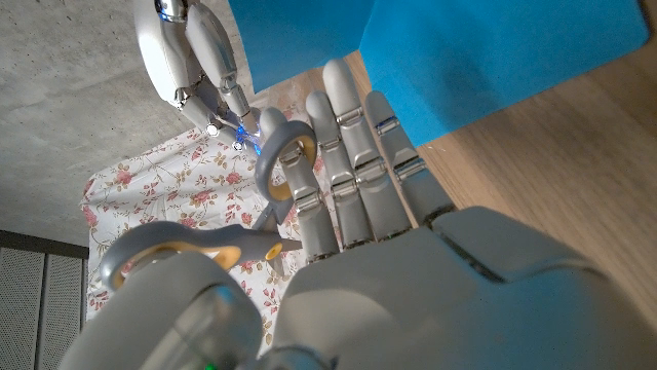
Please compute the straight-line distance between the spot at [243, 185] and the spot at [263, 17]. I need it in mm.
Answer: roughly 742 mm
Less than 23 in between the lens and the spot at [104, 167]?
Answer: no
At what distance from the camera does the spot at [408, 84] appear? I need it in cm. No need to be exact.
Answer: roughly 22 cm
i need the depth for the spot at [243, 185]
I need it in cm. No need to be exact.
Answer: roughly 85 cm
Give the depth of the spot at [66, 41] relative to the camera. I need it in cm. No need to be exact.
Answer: roughly 69 cm
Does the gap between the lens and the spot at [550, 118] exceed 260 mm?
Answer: no
